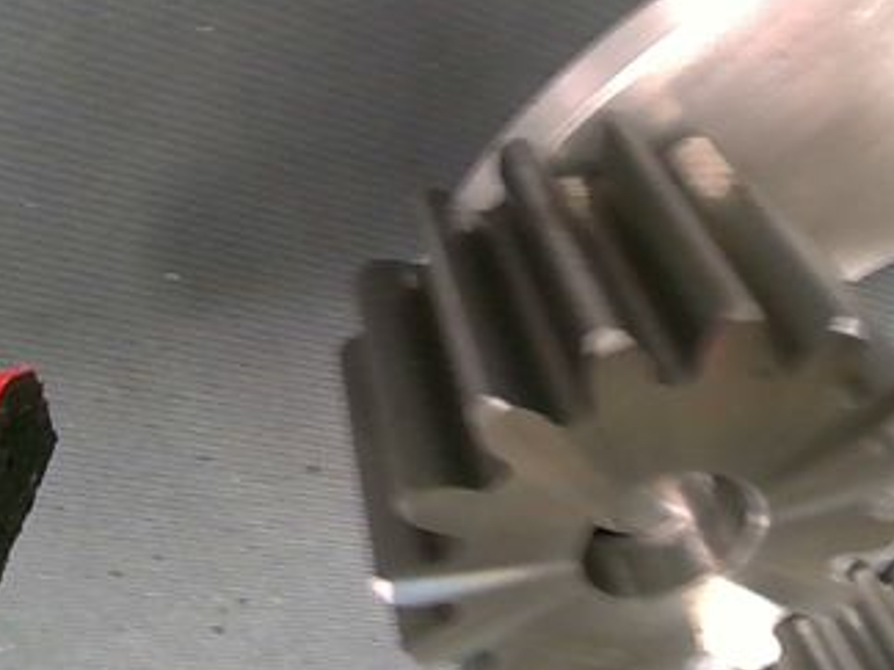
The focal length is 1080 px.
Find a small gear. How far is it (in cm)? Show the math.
Pixel: (636, 437)
Edges: (393, 605), (809, 251)
Size in the image = √((809 − 393)² + (605 − 251)²) = 546 px
Real size ≈ 4.5 cm
Depth = focal length × real size ÷ size in the image = 1080 × 4.5 ÷ 546 = 8.9 cm
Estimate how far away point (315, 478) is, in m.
0.13
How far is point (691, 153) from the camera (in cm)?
10.4
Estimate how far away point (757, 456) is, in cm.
8.6
